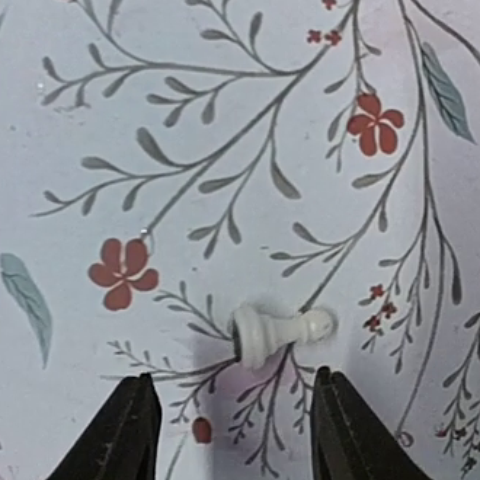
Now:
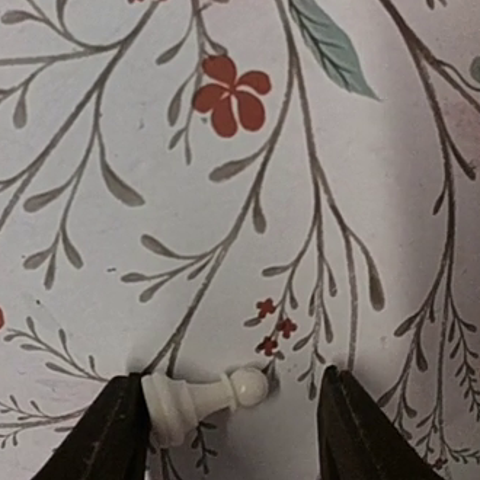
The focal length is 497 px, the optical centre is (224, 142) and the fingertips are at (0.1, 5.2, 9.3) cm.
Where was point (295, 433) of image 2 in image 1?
[378, 401]
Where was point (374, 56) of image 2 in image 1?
[476, 111]
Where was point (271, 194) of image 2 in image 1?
[394, 203]
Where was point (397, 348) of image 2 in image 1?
[465, 338]
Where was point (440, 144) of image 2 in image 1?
out of view
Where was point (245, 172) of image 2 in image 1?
[378, 184]
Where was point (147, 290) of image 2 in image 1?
[289, 267]
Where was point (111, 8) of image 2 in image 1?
[293, 43]
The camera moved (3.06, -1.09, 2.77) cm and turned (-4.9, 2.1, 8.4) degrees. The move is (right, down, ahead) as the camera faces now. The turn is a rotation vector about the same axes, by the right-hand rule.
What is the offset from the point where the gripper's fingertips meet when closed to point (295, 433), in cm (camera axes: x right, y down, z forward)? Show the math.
Same point in image 1: (378, 401)
Lens distortion: large, but it has little effect on this depth
With the camera's turn undone = (378, 401) rotated by (4.9, -2.1, -8.4) degrees = (384, 324)
Parallax in y = 324 − 433 = -109 px
Pixels from centre = 324 − 142 = 182 px
Depth = (focal length × move down − pixels from centre × move ahead) / parallax = (497 × (-1.09) − 182 × 2.77) / (-109) = (-541.73 − 504.14) / (-109) = -1045.87 / (-109) = 9.6 cm
Right of the camera ≈ 1.6 cm
Down from the camera ≈ 6.4 cm
From the fingertips = (right, down, depth) − fingertips = (1.6, 6.4, 9.6) − (0.1, 5.2, 9.3) = (1.5, 1.2, 0.3) cm
If I closed now, would that point be between the fingertips? maybe
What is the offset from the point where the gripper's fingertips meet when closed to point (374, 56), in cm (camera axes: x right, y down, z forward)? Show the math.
Same point in image 1: (476, 111)
Lens distortion: too large to triangulate
Depth by eye ≈ 9.4 cm
Right of the camera ≈ 3.0 cm
Down from the camera ≈ -1.7 cm
From the fingertips = (right, down, depth) − fingertips = (3.0, -1.7, 9.4) − (0.1, 5.2, 9.3) = (2.9, -6.9, 0.1) cm
If I closed now, would that point be between the fingertips? no
